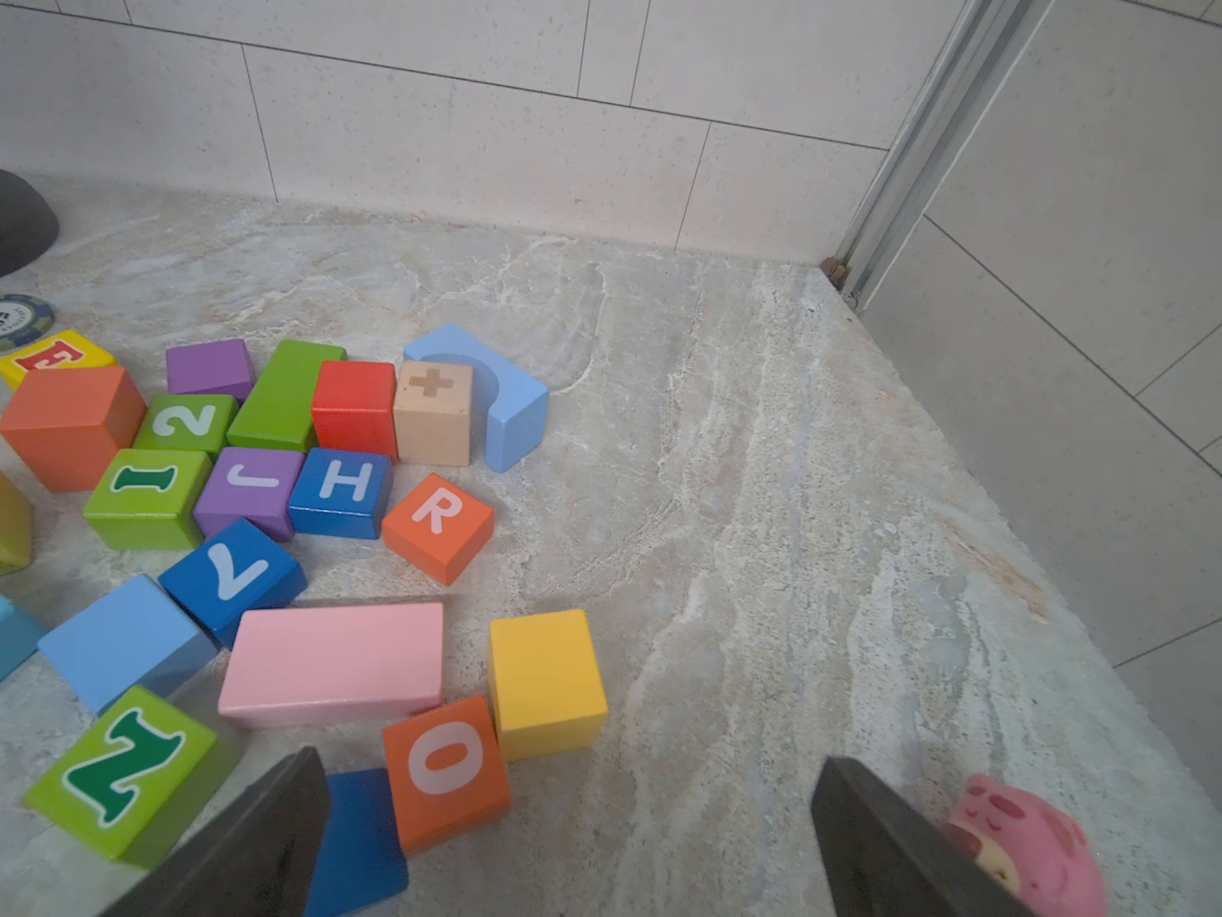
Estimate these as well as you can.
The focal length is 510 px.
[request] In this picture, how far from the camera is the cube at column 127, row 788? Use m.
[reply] Approx. 0.124 m
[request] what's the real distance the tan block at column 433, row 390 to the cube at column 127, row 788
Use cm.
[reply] Approx. 14.6 cm
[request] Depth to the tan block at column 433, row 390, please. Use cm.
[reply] Approx. 21.2 cm
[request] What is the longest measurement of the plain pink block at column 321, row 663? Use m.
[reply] Approx. 0.061 m
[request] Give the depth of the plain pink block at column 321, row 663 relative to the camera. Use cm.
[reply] Approx. 15.3 cm
